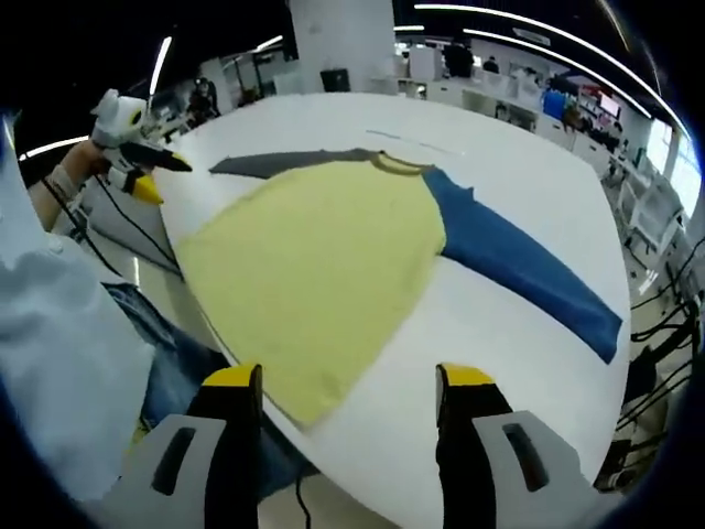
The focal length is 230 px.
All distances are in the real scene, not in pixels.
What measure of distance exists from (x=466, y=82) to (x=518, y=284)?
117.29 inches

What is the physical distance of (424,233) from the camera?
0.943ft

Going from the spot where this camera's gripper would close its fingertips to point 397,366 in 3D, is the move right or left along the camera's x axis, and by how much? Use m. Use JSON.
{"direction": "right", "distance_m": 0.031}

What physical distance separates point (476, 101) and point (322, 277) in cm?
296.9

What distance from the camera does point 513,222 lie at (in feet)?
0.96

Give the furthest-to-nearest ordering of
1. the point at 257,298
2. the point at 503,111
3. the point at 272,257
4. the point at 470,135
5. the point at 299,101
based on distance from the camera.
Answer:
the point at 503,111 > the point at 299,101 > the point at 470,135 > the point at 272,257 > the point at 257,298

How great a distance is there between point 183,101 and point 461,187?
19.949 ft

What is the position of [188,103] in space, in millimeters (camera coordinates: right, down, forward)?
(-3632, -3688, 3382)

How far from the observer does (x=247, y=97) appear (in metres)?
4.43

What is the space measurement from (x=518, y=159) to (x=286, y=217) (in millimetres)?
590

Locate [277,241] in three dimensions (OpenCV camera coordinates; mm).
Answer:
(-99, -32, 310)

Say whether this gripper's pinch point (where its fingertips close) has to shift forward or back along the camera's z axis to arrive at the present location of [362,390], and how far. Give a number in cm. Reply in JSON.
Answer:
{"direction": "forward", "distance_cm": 5.0}

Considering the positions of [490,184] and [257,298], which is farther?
[490,184]

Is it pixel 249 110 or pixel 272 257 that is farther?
pixel 249 110

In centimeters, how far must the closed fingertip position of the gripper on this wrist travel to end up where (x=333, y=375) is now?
7.8

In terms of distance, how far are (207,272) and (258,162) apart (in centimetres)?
35.7

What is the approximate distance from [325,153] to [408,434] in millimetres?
535

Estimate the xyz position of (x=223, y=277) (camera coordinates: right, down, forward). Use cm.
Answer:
(-16.6, 1.6, 27.7)

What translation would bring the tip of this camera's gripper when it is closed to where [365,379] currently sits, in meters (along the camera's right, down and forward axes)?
(0.003, 0.043, 0.057)

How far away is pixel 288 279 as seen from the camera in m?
0.27

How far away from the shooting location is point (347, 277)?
25.9 centimetres

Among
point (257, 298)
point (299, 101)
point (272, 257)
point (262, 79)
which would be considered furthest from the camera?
point (262, 79)

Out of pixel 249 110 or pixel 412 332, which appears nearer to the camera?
pixel 412 332

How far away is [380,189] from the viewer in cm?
36.8

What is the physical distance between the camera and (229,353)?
0.685 ft

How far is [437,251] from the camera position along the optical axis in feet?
0.87

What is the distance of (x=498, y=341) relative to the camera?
18.8 centimetres
